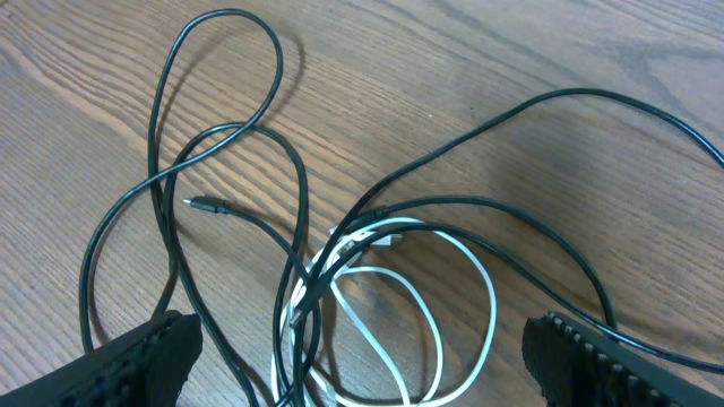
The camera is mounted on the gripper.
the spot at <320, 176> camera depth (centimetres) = 25.7
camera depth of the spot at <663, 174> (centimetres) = 23.5
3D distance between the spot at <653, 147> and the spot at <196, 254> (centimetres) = 31.4
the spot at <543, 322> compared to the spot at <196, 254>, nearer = spot at <543, 322>
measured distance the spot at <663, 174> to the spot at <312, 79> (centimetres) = 25.2
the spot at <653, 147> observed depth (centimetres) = 24.2
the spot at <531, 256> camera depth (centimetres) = 22.5
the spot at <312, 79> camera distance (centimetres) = 28.8
